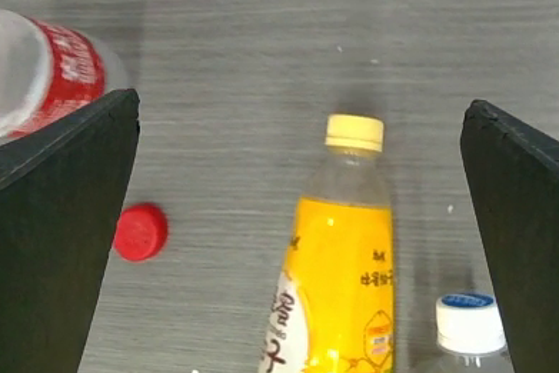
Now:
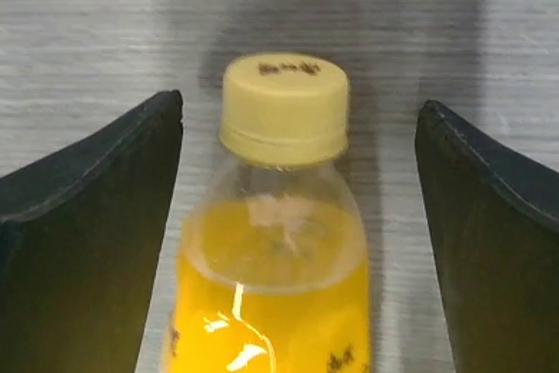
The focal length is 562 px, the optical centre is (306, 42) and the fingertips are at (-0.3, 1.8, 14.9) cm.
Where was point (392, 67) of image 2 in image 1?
[401, 130]
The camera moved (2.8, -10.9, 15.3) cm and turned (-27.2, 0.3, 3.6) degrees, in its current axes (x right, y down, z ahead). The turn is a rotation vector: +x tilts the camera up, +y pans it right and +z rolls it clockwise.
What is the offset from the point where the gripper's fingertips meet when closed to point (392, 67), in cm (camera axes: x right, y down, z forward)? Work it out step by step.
In image 1: (401, 130)
Lens distortion: small
Corrected for the turn = (401, 130) rotated by (27.2, -0.3, -3.6) degrees = (399, -150)
Disparity in y = -150 - 67 = -217 px
Pixels from centre = -150 - 42 = -192 px
Depth = (focal length · move down - pixels from centre · move ahead) / disparity = (562 · (-10.9) - (-192) · 15.3) / (-217) = (-6125.8 - (-2937.6)) / (-217) = -3188.2 / (-217) = 14.7 cm
Right of the camera = (x - centre x) · depth / focal length = (392 - 306) · 14.7 / 562 = 2.2 cm
Down from the camera = (y - centre y) · depth / focal length = (67 - 42) · 14.7 / 562 = 0.7 cm
Offset = (right, down, depth) - fingertips = (2.2, 0.7, 14.7) - (-0.3, 1.8, 14.9) = (2.5, -1.1, -0.2) cm
If I closed now, would that point be between the fingertips? maybe
